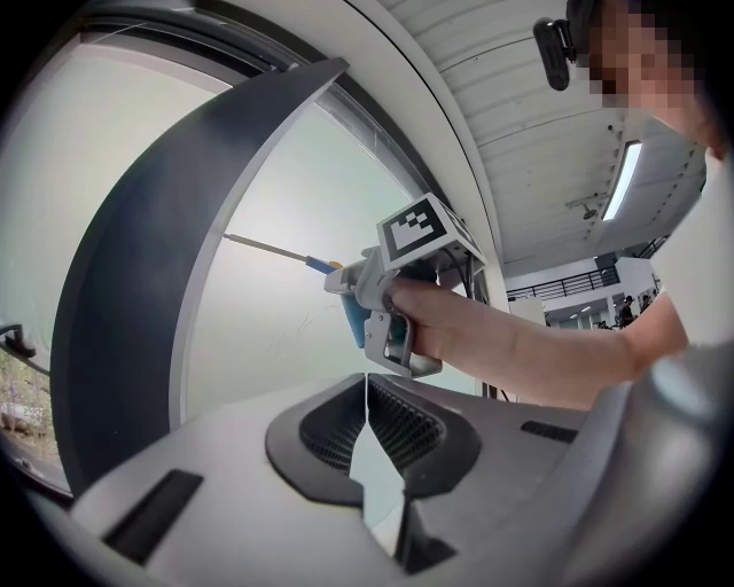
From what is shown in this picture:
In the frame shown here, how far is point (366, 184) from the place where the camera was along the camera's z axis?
50.8 cm

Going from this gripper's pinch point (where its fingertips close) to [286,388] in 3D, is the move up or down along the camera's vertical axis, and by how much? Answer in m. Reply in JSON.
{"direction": "down", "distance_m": 0.085}

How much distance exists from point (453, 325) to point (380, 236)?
105 mm

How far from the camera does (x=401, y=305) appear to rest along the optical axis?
6.18 inches

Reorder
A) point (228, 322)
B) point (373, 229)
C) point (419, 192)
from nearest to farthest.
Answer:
point (228, 322), point (373, 229), point (419, 192)

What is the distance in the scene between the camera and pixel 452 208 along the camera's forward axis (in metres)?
1.48

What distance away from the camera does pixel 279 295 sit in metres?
0.24

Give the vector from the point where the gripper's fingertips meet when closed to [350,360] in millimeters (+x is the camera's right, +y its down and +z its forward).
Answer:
(-34, 78, 206)

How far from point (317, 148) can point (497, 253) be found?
289.1 cm

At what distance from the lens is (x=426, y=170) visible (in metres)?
1.14

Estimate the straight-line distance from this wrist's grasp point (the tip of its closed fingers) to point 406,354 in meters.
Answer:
0.05

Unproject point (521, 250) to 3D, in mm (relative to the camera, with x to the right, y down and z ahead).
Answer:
(2730, -712, 2364)

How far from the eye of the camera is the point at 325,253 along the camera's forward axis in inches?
12.89

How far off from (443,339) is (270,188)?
13.73 inches

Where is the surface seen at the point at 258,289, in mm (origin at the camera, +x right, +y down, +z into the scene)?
(-149, -3, 223)

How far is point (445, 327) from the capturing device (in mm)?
134

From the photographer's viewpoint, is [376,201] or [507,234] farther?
[507,234]

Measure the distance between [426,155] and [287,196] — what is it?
1252 mm

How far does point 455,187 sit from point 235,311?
1.70 m

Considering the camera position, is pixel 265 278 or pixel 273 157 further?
pixel 273 157

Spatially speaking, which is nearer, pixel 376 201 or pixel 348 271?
pixel 348 271

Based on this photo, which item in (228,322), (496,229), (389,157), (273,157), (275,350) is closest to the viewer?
(228,322)

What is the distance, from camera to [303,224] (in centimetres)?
30.3

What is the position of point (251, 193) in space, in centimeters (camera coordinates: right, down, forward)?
(-18.6, -16.3, 23.5)

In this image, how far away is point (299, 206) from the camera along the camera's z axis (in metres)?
0.30

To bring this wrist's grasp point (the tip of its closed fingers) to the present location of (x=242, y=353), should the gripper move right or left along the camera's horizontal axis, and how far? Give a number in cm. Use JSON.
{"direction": "left", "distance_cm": 16.4}

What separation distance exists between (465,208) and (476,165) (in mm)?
428
